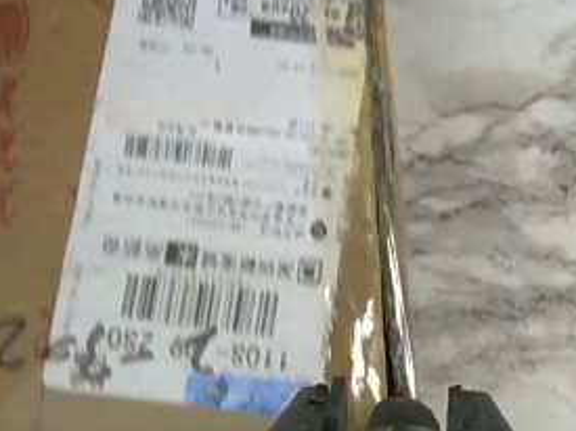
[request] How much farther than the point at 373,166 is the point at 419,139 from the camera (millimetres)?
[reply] 130 millimeters
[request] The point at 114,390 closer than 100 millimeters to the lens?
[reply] no
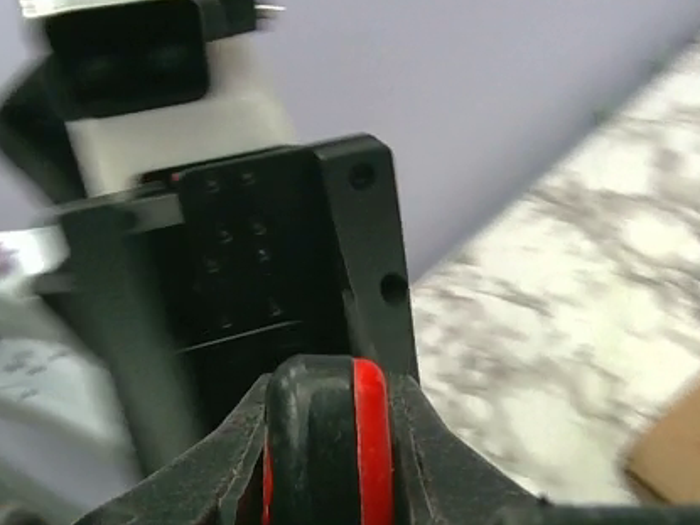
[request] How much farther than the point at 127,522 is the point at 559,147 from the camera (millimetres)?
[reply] 841 millimeters
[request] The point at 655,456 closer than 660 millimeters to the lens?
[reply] yes
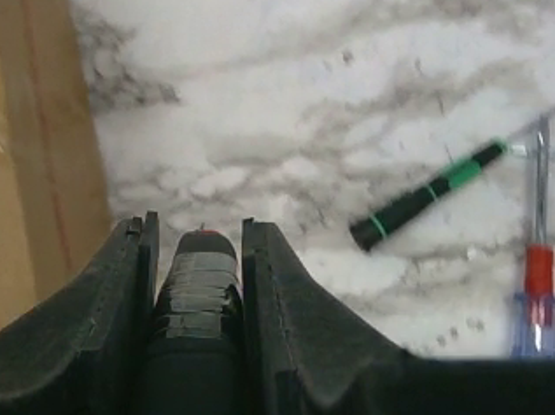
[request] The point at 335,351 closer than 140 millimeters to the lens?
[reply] yes
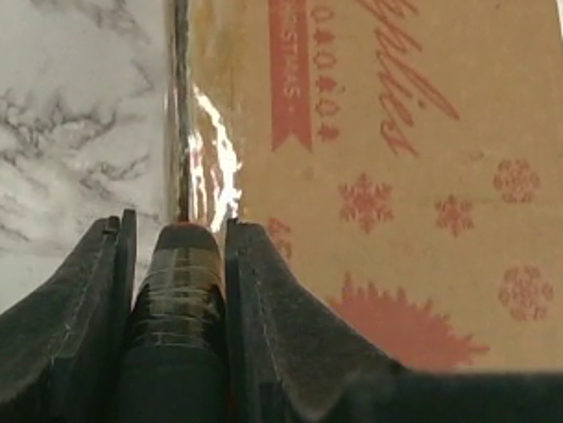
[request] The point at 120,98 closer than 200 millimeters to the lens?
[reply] no
